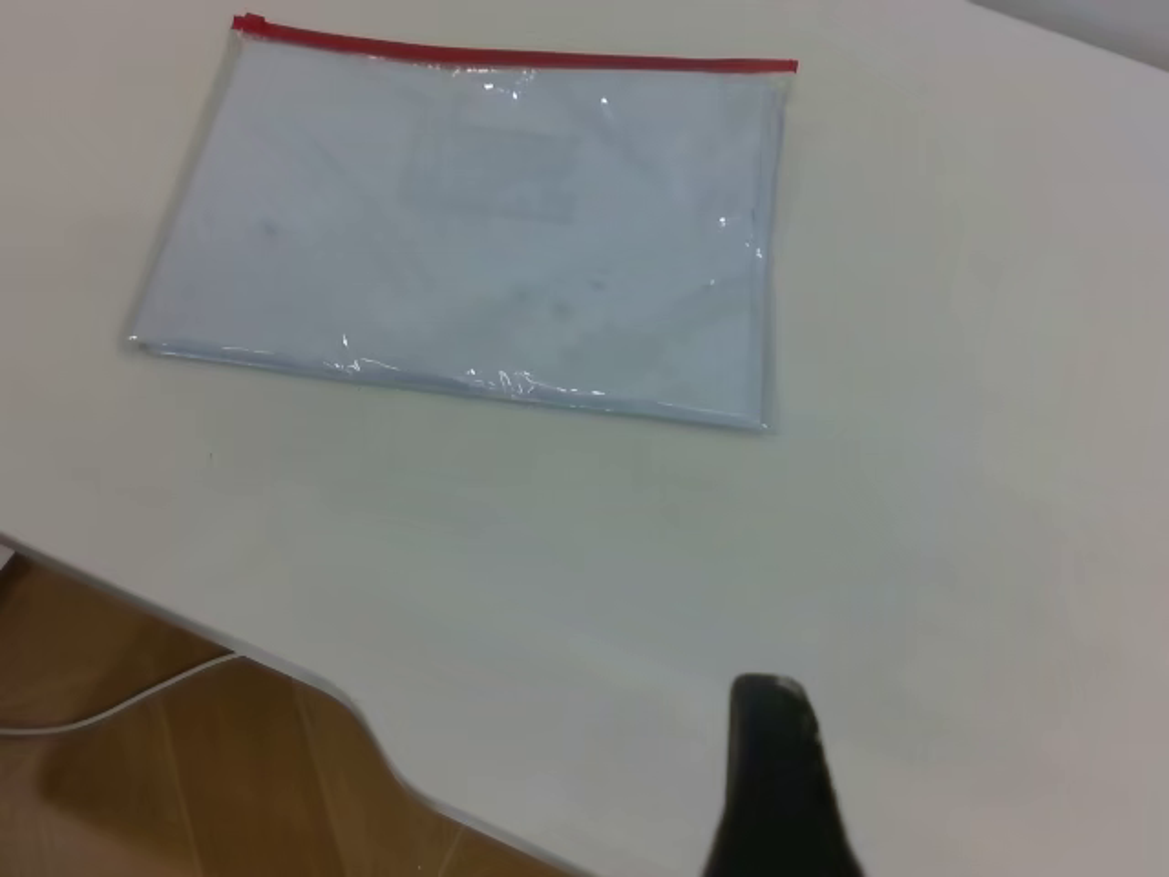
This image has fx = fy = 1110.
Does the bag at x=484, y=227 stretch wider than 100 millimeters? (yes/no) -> Yes.
